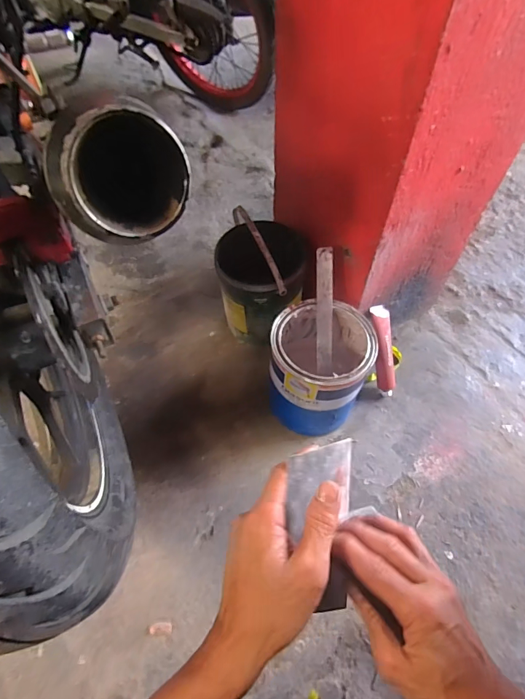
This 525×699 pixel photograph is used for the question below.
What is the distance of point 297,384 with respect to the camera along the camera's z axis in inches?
23.38

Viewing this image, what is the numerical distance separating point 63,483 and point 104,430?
12.9 centimetres

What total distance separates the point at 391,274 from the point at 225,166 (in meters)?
0.801

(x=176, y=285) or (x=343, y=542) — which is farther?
(x=176, y=285)

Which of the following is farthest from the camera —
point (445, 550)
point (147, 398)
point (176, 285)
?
point (176, 285)

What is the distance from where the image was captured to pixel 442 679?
25.4cm

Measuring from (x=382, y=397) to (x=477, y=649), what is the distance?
0.538 meters

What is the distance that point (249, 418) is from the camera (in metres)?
0.760

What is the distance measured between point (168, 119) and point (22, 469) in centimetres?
156.7

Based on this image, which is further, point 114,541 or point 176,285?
point 176,285

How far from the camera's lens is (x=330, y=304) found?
0.650 metres

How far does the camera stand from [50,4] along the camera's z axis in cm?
142.4

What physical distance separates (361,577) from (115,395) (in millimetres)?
620

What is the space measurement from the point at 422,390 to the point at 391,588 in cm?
57.9

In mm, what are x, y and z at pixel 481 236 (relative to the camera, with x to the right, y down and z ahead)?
(623, -323, 1101)

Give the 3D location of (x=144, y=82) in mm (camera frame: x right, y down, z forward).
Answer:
(-486, -1096, 1588)

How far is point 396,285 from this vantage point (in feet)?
2.368

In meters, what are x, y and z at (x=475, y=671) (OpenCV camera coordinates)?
(0.143, 0.215, 0.259)

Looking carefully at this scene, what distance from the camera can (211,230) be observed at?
3.528ft

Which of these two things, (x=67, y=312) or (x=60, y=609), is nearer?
(x=60, y=609)

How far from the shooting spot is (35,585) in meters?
0.247

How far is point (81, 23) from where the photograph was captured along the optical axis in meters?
1.470

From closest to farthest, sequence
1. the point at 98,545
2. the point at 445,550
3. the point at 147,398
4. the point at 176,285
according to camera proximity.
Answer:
the point at 98,545, the point at 445,550, the point at 147,398, the point at 176,285
